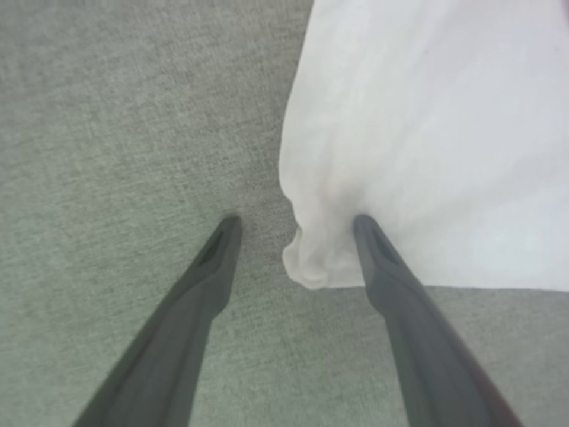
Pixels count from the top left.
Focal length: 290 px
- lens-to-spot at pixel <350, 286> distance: 10.2 cm
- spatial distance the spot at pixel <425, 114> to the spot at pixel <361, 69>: 2.5 cm
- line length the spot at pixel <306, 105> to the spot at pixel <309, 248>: 4.7 cm
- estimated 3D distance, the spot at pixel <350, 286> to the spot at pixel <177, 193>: 6.7 cm
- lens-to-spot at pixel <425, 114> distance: 8.7 cm
